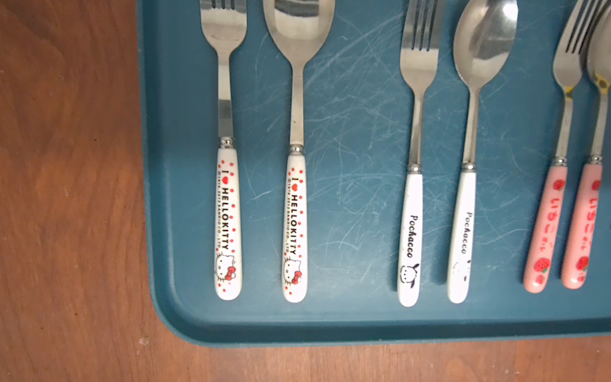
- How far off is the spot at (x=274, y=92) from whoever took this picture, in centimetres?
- About 19.3 centimetres
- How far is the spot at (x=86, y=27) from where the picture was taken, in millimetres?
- About 184 millimetres
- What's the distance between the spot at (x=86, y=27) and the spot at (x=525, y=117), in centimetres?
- About 25.4 centimetres
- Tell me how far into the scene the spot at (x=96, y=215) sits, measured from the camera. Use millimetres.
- About 195 millimetres
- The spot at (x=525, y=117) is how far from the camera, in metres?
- About 0.210 metres
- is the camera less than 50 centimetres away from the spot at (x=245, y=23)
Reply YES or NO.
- YES
